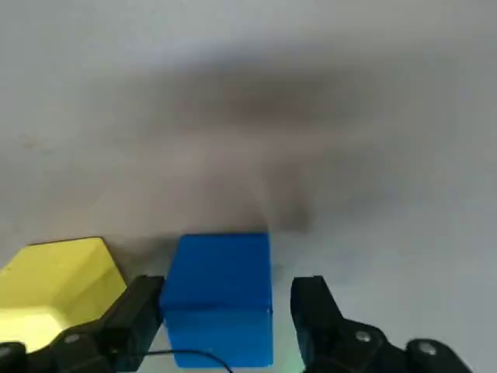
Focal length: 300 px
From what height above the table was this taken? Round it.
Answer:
5 inches
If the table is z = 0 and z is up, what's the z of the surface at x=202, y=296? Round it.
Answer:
2 inches
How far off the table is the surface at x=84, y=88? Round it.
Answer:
0 inches
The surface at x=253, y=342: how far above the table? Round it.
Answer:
2 inches
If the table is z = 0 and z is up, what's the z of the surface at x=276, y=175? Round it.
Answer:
0 inches
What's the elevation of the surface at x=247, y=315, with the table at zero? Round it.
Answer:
2 inches
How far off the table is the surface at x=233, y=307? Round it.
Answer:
2 inches
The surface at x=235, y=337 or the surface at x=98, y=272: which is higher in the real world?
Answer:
The surface at x=235, y=337
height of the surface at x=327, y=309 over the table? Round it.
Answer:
2 inches
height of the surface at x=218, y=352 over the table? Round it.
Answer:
2 inches
